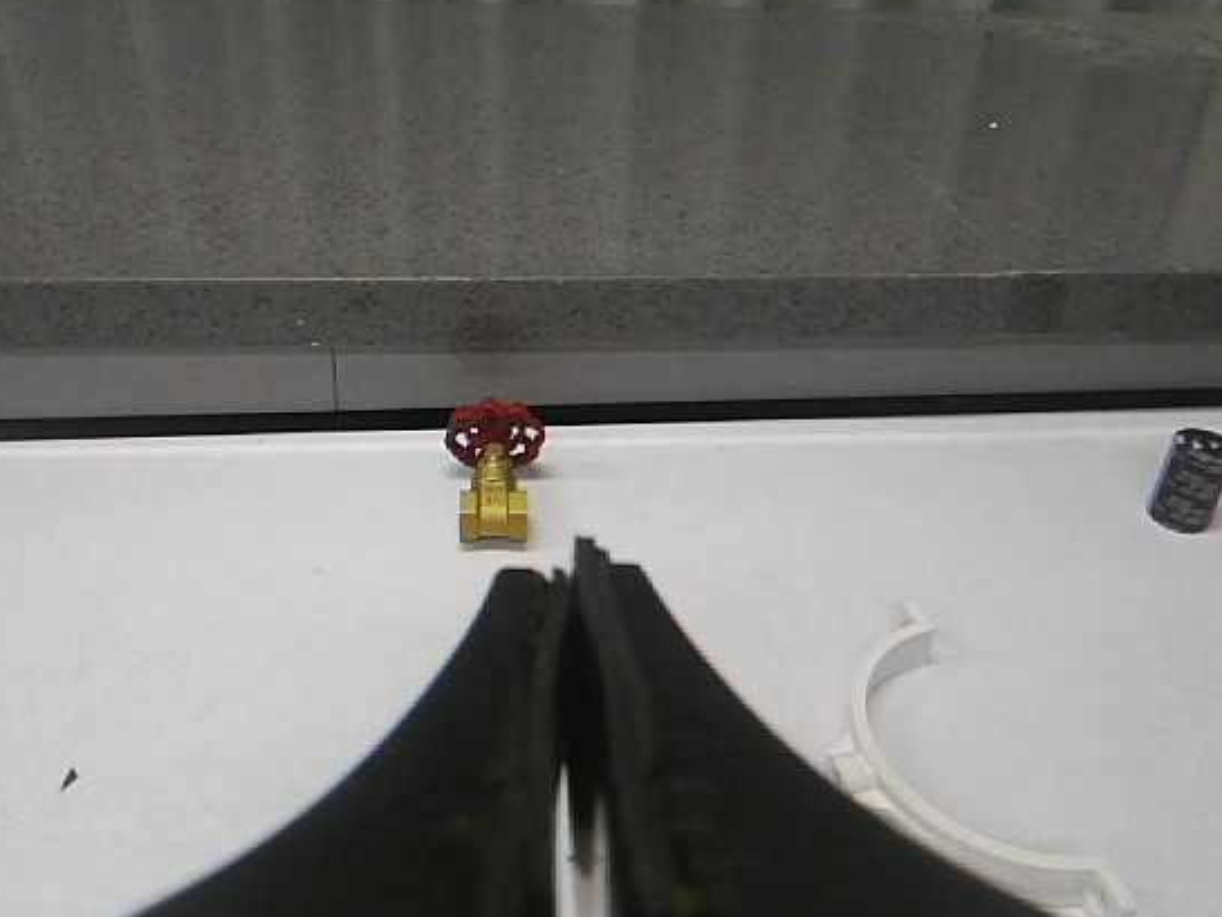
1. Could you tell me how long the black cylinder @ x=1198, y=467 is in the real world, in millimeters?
53 millimeters
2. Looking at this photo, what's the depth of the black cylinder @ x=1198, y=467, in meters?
0.535 meters
